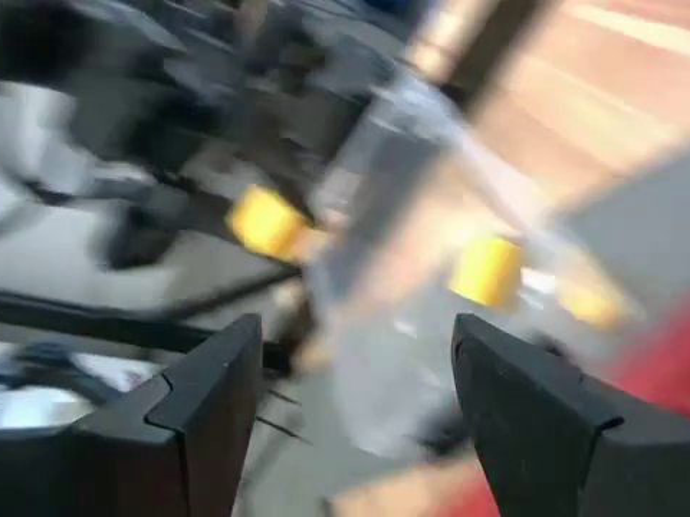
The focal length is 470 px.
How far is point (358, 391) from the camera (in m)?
0.604
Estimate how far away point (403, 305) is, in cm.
57.1
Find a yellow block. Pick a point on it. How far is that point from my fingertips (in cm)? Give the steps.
Where the fingertips would meet: at (366, 335), depth ≈ 10.9 cm
Yellow block: at (486, 273), depth ≈ 43.7 cm
Forward = object depth − fingertip depth = 43.7 − 10.9 = 32.8 cm
Right of the fingertips ≈ 14.4 cm
Down from the fingertips ≈ -0.2 cm
Distance = √(forward² + right² + down²) = √(32.8² + 14.4² + (-0.2)²) = 35.8 cm
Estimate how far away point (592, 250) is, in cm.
38.1
